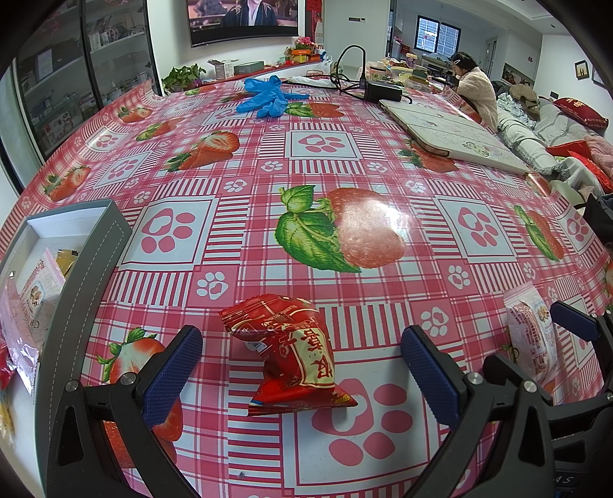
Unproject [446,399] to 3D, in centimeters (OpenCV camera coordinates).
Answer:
(4.9, 4.7, 5.9)

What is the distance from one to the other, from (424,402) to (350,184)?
161mm

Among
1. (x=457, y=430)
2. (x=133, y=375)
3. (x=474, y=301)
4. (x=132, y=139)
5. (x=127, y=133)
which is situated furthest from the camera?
(x=127, y=133)

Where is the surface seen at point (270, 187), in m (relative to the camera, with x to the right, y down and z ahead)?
(-0.024, -0.058, 0.177)

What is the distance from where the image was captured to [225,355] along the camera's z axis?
0.104m

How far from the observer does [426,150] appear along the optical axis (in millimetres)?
227

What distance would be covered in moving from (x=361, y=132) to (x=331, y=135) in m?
0.042

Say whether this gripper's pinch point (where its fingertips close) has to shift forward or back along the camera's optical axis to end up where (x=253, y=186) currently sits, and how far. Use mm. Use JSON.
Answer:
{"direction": "forward", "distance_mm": 47}

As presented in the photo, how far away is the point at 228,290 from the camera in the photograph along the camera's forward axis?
0.408ft

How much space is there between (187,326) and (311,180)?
0.465ft

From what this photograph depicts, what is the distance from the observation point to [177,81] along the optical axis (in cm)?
124.3

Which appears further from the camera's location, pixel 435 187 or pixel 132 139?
pixel 132 139

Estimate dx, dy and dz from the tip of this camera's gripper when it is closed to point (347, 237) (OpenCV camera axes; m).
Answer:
(0.029, -0.050, 0.016)

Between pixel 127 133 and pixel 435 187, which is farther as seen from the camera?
pixel 127 133

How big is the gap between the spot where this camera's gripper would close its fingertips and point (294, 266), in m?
0.032

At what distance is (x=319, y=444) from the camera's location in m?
0.080

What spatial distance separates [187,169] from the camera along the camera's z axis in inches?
7.73

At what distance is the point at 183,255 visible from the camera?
5.44 inches

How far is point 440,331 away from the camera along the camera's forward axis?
0.359 feet

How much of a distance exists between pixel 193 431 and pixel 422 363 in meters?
0.107

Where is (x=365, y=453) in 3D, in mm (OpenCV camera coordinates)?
(29, 86, 76)

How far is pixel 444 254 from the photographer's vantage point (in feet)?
0.458

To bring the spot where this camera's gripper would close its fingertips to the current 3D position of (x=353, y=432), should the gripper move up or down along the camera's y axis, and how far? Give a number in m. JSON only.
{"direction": "down", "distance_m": 0.042}

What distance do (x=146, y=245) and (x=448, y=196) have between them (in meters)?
0.251

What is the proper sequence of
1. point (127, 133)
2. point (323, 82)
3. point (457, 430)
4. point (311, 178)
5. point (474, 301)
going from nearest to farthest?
point (457, 430), point (474, 301), point (311, 178), point (127, 133), point (323, 82)

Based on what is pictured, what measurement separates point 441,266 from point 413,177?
0.100 m
